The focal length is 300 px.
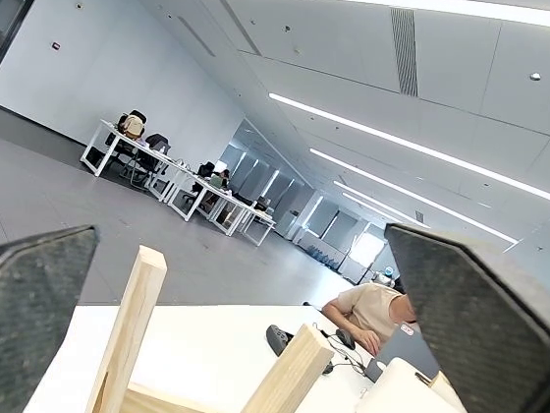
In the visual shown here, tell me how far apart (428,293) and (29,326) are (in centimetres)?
9.2

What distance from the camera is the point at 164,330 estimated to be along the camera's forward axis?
0.48 meters

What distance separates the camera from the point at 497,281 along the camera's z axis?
0.06 metres

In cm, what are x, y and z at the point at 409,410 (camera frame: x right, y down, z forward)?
(25.6, 39.0, 55.4)

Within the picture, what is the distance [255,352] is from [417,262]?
23.41 inches

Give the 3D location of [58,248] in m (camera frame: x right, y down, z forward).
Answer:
(-0.052, 0.010, 0.069)

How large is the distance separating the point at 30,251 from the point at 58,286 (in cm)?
1.5

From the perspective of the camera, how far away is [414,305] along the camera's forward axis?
0.257ft

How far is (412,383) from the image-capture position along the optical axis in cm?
57.5

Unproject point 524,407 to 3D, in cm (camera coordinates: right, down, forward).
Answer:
(4.1, 3.3, 4.8)

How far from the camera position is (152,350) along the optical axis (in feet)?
1.38

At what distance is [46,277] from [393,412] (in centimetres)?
68.7

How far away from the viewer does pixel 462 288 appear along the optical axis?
6.4cm

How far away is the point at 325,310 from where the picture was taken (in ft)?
4.38

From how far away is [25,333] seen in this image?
2.30 inches

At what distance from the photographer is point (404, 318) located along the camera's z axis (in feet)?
3.94
